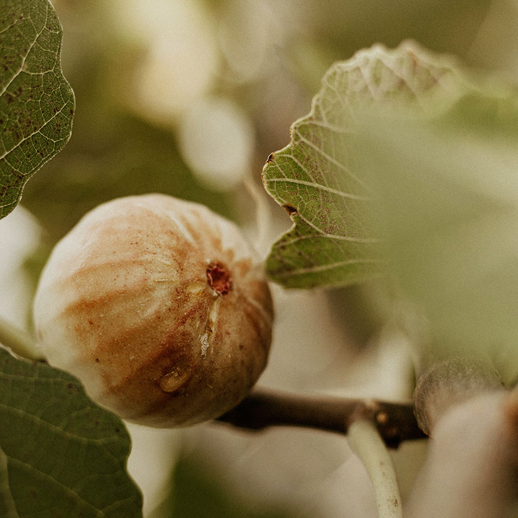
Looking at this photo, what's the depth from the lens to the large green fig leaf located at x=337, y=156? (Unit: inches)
5.3 inches
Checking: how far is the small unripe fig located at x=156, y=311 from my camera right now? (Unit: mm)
140 millimeters
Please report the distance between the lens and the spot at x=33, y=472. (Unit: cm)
13.8 centimeters
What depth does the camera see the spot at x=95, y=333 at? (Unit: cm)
14.2 centimeters
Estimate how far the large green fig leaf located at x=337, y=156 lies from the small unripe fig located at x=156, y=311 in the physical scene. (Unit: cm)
3.7 centimeters
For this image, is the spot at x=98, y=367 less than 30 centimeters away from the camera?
yes
